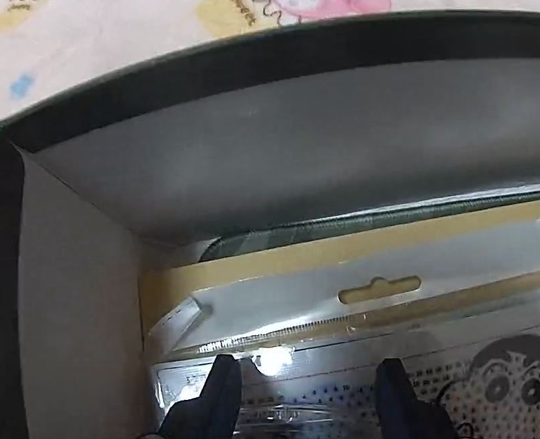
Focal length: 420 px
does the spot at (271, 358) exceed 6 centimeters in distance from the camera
yes

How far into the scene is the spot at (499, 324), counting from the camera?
10.3 centimeters

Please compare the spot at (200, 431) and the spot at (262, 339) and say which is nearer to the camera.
the spot at (200, 431)

